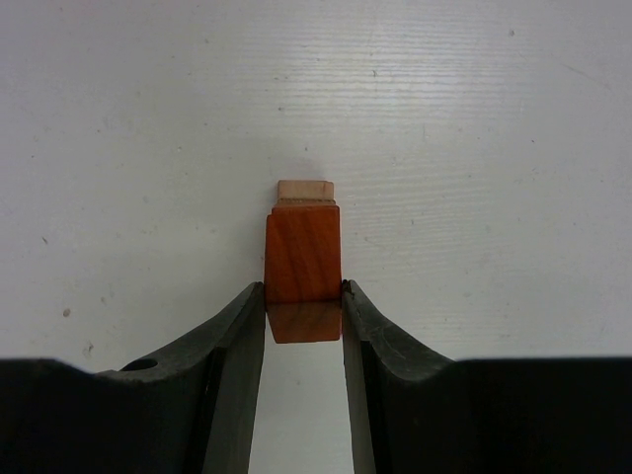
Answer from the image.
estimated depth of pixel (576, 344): 0.269 m.
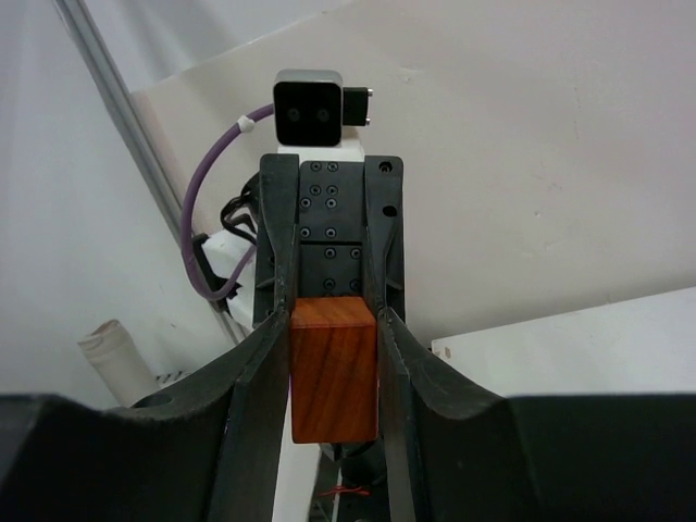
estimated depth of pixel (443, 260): 0.740 m.
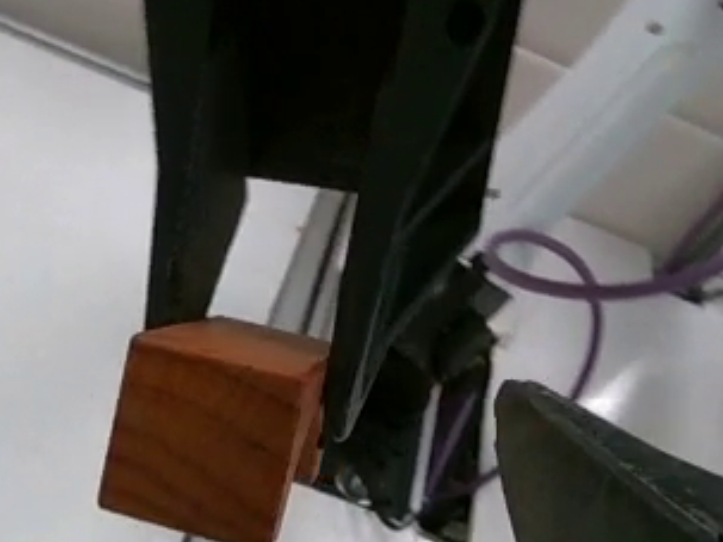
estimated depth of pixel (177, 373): 0.144 m.
